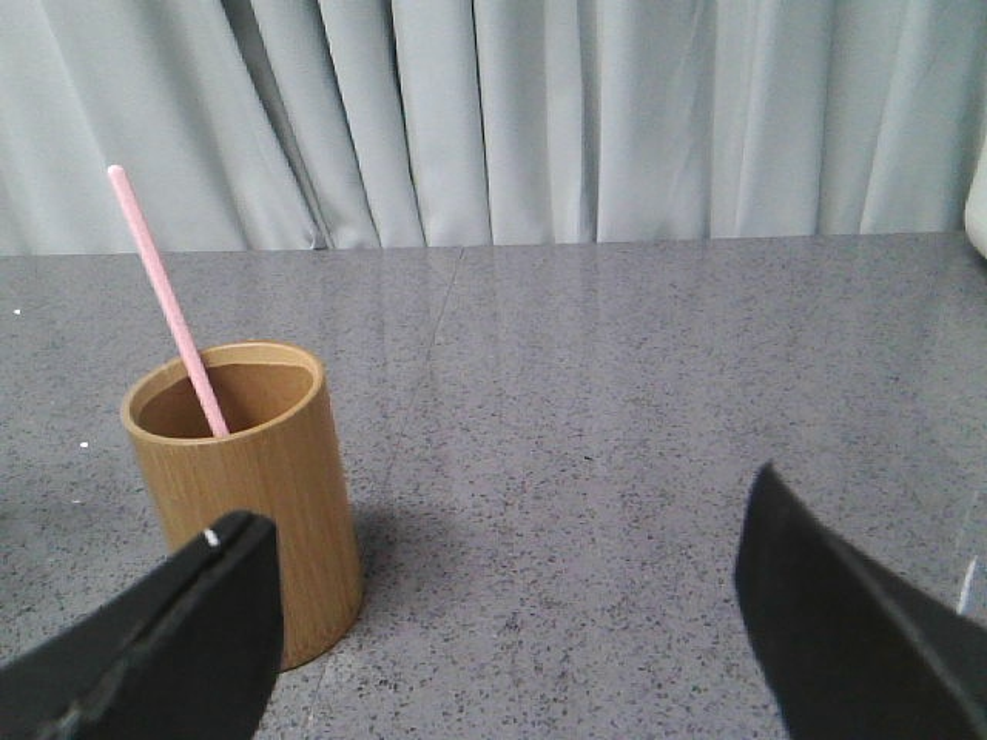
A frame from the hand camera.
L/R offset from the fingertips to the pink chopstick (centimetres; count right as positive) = -15
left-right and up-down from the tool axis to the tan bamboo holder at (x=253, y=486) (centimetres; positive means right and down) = [-10, 8]
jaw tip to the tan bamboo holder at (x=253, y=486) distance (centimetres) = 21
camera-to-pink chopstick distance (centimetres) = 34
